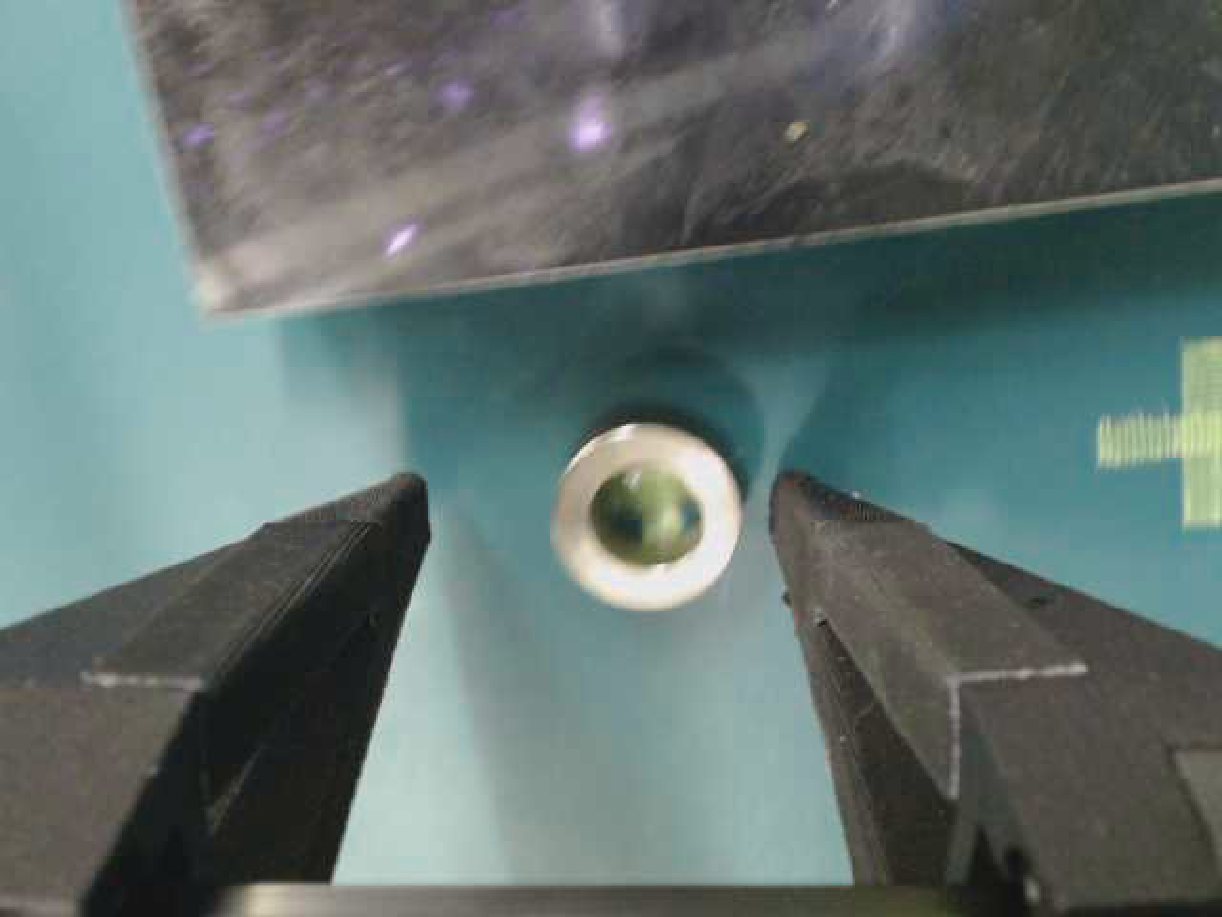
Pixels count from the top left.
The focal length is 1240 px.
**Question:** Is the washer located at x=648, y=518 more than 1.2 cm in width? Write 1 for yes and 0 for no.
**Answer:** 1

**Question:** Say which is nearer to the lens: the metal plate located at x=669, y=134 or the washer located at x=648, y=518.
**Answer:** the metal plate

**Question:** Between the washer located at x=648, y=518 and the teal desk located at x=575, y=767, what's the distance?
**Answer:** 0.043 m

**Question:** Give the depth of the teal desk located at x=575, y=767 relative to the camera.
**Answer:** 0.185 m

